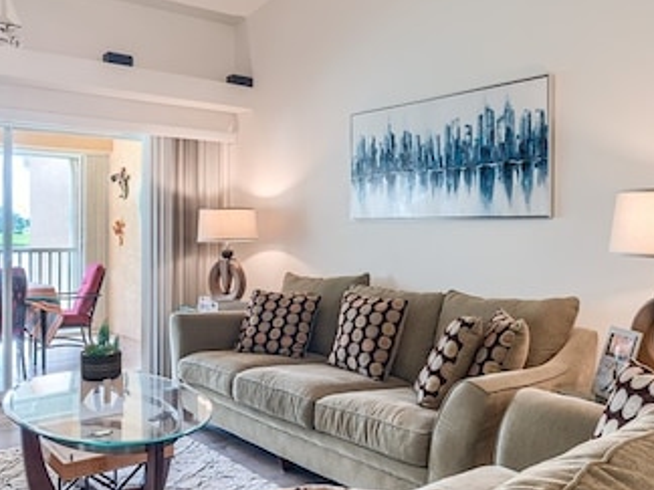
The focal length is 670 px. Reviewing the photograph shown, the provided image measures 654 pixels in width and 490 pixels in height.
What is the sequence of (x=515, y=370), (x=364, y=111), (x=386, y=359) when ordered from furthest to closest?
(x=364, y=111)
(x=386, y=359)
(x=515, y=370)

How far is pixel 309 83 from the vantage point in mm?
4941

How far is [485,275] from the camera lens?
382 cm

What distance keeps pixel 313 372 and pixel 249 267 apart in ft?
7.07

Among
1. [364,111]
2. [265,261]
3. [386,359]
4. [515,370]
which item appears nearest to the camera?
[515,370]

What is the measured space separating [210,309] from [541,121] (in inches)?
102

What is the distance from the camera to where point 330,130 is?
4771 mm

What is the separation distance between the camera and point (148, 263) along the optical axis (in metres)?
5.27

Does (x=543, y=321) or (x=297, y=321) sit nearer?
(x=543, y=321)

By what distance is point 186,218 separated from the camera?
5371mm

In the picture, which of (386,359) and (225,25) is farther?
(225,25)

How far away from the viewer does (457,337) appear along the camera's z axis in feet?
9.87

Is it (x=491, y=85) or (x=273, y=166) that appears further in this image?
(x=273, y=166)

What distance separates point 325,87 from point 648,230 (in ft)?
8.94

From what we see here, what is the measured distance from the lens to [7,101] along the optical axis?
4.44m

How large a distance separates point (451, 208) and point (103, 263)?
281 cm

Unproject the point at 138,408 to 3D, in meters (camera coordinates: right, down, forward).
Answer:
(-0.81, 0.69, 2.80)

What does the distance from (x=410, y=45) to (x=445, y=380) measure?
222 cm

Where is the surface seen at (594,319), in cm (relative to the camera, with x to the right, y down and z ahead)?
(131, 37, 338)

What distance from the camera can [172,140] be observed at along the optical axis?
17.3ft

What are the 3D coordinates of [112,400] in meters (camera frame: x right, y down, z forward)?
(-0.94, 0.68, 2.88)

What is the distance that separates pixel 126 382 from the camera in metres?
3.17

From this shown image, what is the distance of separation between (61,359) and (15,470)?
6.00 ft
